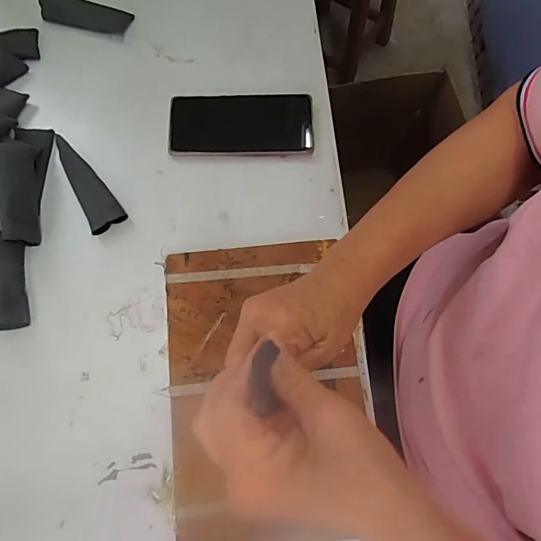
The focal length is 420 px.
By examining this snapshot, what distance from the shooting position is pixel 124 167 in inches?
18.58

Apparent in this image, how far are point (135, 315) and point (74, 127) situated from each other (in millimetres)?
238

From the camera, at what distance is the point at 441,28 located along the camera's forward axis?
1.448 metres

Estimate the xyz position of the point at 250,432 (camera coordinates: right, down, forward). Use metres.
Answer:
(-0.009, 0.070, 0.183)

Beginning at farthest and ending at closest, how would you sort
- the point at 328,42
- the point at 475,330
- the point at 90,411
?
the point at 328,42 > the point at 90,411 > the point at 475,330

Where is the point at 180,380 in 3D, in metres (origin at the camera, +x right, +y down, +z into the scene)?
(-0.084, 0.103, 0.395)

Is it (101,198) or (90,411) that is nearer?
(90,411)

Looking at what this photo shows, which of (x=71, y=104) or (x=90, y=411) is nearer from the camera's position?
(x=90, y=411)

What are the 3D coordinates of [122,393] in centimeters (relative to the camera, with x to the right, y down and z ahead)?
(-14.3, 11.8, 40.4)

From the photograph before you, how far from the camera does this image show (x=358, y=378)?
0.397m

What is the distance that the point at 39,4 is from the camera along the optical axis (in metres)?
0.514

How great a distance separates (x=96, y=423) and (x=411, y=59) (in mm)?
1527

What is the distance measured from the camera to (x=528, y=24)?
136.0 cm

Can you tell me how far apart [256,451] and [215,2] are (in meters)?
0.599

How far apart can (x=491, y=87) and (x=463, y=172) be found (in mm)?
1318

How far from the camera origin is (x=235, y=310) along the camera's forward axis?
413 millimetres

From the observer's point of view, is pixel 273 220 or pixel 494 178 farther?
pixel 273 220

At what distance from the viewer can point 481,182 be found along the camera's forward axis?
0.326m

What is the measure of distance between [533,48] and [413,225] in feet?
4.822

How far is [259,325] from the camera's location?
26.4 cm

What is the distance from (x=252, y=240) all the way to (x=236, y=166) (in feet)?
0.275

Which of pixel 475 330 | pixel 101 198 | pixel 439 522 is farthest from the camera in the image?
pixel 101 198

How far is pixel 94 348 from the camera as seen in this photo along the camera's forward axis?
0.415 metres
